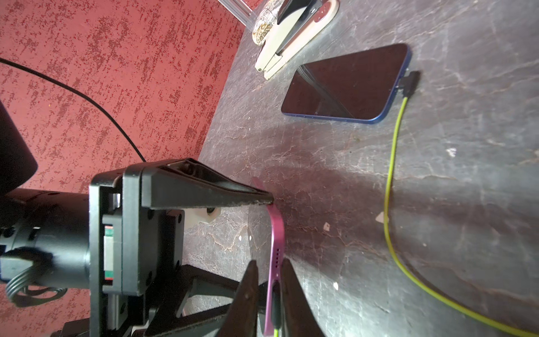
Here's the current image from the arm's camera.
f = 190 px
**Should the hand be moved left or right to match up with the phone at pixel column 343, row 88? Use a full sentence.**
In this image, the phone at pixel column 343, row 88 sits on the gripper's right.

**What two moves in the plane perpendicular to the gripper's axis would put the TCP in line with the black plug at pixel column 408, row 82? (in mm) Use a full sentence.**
To center the black plug at pixel column 408, row 82 on the tool axis, the gripper moves 115 millimeters to the right and 75 millimeters up.

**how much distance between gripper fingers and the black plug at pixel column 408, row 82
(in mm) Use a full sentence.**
From the fingertips, the distance to the black plug at pixel column 408, row 82 comes to 172 millimeters.

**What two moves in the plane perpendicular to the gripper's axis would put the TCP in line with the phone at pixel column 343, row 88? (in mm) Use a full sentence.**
Aligning the claw with the phone at pixel column 343, row 88 in the tool frame takes 81 millimeters to the right and 66 millimeters up.

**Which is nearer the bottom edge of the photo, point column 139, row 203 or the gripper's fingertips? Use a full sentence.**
The gripper's fingertips are closer to the bottom edge than point column 139, row 203.

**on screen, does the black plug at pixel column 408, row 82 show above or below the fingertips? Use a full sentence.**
The black plug at pixel column 408, row 82 appears above the fingertips in the camera image.

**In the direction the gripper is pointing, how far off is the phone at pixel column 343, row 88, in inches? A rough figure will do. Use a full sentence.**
Only counting the approach direction, the phone at pixel column 343, row 88 is forward of the fingertip plane by 6 inches.

